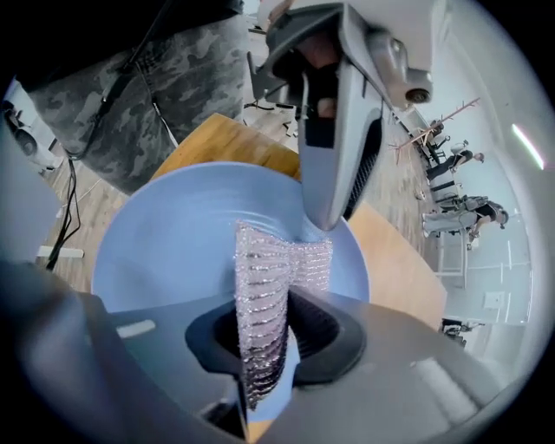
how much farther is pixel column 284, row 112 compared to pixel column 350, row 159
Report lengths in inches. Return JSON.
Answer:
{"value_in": 42.5}
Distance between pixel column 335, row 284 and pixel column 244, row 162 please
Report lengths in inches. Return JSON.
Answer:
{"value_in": 6.5}
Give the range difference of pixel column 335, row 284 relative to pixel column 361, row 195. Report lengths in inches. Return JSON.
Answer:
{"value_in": 0.8}
